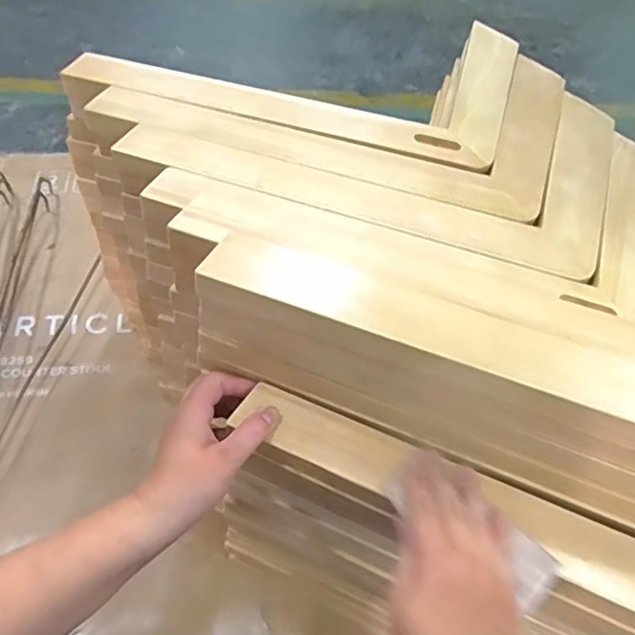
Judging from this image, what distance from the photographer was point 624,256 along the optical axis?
0.52 metres

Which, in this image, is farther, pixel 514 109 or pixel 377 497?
pixel 514 109

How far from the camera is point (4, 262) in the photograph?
0.99 m

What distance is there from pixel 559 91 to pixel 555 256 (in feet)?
0.90

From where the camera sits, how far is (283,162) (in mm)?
529

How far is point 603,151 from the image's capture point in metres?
0.61

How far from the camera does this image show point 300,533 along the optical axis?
1.830ft

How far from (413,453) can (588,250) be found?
252 mm

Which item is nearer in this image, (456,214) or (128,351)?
(456,214)

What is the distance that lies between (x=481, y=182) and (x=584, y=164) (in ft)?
0.41

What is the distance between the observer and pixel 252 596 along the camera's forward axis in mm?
753

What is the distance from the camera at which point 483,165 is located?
22.53 inches

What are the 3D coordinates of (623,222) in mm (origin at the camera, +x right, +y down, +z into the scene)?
(291, -91, 544)

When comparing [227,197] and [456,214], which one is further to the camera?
[456,214]

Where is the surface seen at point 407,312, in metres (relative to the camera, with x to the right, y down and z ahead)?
(0.062, -0.004, 0.393)

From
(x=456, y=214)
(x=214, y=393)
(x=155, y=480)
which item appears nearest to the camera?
(x=155, y=480)

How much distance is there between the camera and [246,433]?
41.9 cm

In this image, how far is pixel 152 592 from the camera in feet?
2.41

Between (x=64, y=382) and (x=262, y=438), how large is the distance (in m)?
0.59

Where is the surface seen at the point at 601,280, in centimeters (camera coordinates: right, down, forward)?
(24.6, -3.2, 49.5)

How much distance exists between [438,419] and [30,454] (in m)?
0.65

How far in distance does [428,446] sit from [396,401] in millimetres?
48

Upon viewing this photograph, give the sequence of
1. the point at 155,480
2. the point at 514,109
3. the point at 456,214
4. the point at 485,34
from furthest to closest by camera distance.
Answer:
the point at 485,34, the point at 514,109, the point at 456,214, the point at 155,480
